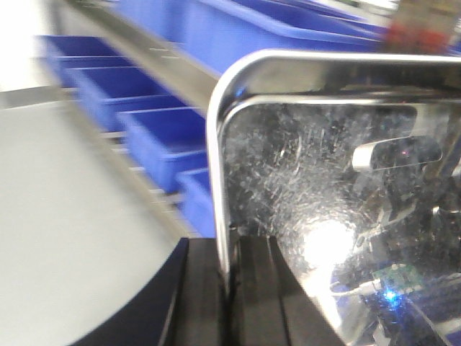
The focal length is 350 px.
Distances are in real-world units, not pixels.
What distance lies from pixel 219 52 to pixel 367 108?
63.5 cm

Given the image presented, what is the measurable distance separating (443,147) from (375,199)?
0.210 ft

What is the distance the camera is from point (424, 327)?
0.190 meters

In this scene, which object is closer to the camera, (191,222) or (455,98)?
(455,98)

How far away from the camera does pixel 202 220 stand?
97.9 cm

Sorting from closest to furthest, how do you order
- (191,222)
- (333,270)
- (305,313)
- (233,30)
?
(305,313) < (333,270) < (233,30) < (191,222)

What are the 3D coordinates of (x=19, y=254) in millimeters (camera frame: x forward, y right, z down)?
(1164, -652, 315)

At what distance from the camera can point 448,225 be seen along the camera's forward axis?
0.214 metres

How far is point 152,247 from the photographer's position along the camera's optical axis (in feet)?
4.074

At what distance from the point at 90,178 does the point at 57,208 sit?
0.609 ft

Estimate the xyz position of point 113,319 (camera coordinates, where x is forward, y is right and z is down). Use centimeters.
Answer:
(7.3, -2.2, 3.3)

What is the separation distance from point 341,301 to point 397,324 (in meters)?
0.035

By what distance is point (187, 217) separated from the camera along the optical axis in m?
1.040

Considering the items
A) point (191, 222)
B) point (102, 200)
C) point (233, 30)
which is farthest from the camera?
point (102, 200)

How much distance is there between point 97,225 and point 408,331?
1.240 metres

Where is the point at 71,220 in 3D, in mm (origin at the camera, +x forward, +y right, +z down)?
(1293, -540, 229)

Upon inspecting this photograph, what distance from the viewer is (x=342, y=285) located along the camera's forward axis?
0.178 metres

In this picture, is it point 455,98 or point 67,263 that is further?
point 67,263

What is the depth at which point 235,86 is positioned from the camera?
15.3 cm

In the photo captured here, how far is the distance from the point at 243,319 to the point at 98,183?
1.458m

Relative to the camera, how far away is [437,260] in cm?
20.5

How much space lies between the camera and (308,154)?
0.179m

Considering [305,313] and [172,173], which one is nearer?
[305,313]
